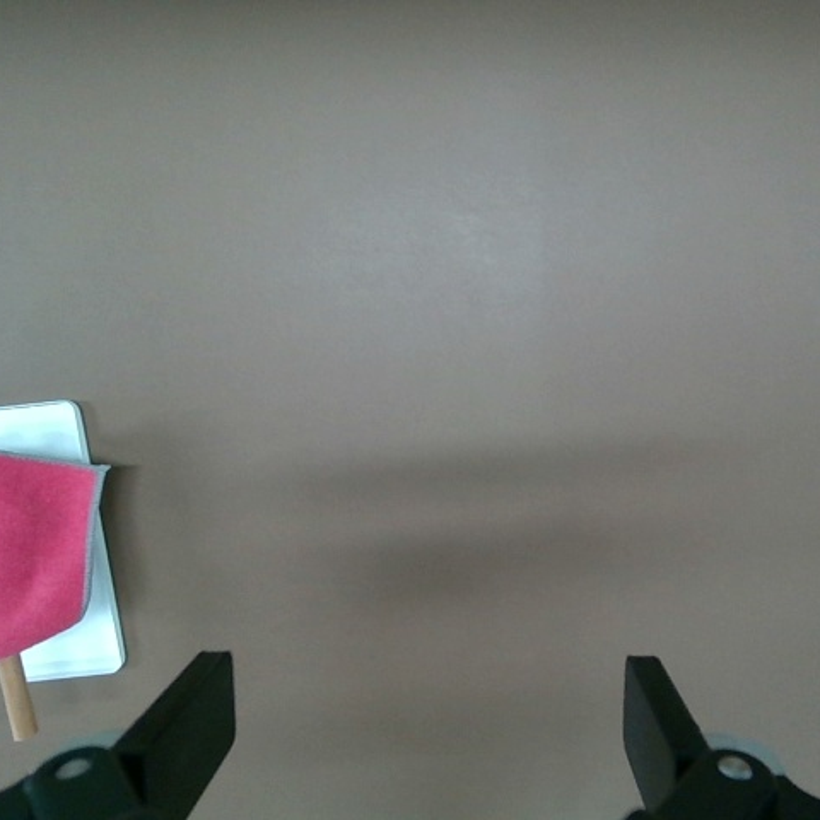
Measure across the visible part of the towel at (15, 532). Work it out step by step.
Real size ~ 13.9 cm
Opposite edges: (15, 456), (15, 653)
Size in pixels = 653 - 456 = 197 px
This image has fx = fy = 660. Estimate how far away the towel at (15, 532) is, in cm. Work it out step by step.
Depth = focal length * real size / size in pixels = 660 * 13.9 / 197 = 46.6 cm
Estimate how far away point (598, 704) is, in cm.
58.5
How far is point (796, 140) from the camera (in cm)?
51.9
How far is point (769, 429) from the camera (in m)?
0.550
